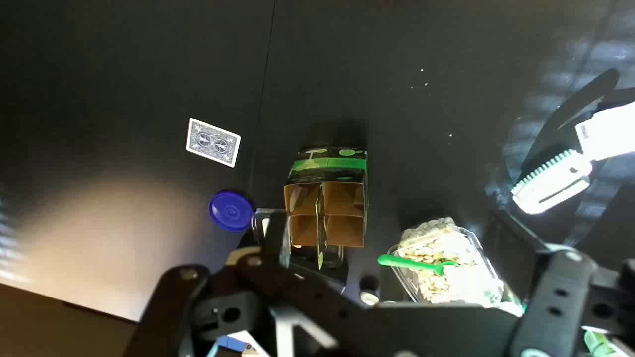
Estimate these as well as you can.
| distance camera to point (285, 155) | 62 cm. |
| point (450, 312) to point (592, 200) dist | 61 cm. |
| est. distance point (579, 300) to point (589, 342) | 81 cm. |
| point (450, 312) depth value | 9 cm. |
| point (285, 155) to point (29, 234) dist | 68 cm. |
| point (589, 342) depth | 69 cm. |
| less depth (point (579, 300) vs point (592, 200)) | Point (579, 300). |
